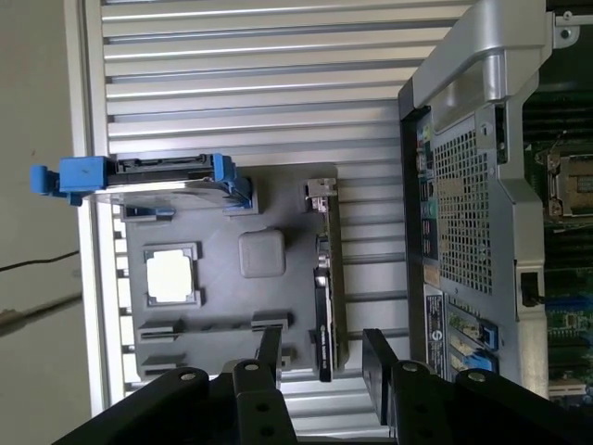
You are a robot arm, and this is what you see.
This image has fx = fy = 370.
(1) Give me the range from the camera to the surface at (x=72, y=269).
Solution: ~118.5cm.
(2) Measure the straight-line distance from the gpu @ (x=326, y=279) to the surface at (x=369, y=107).
Solution: ~18.8cm.
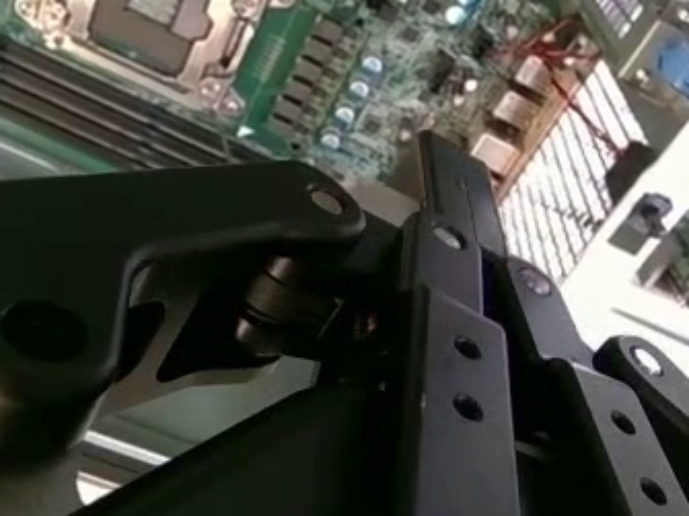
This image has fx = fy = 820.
(3) Give me the range from the camera to the motherboard @ (x=432, y=27).
Solution: ~33.4cm.
(4) Measure the straight-line distance from the surface at (x=541, y=360) to the motherboard @ (x=432, y=27).
Solution: ~25.7cm.
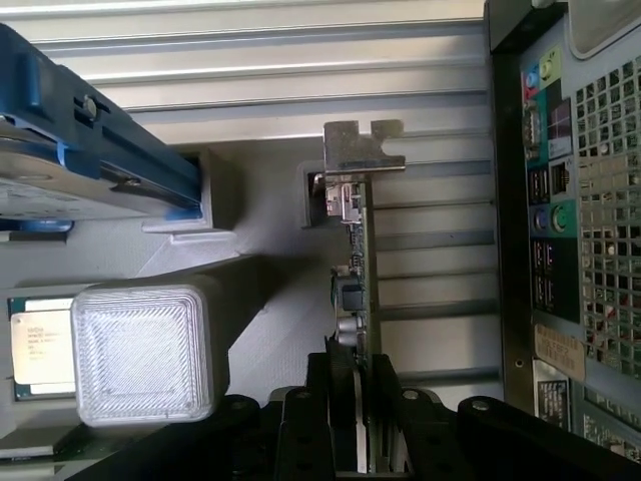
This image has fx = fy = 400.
(5) Give me the range from the camera to the surface at (x=90, y=390).
Solution: ~8.0cm.
(6) Measure the straight-line distance from the surface at (x=554, y=325) to the gpu @ (x=358, y=263).
Solution: ~10.5cm.
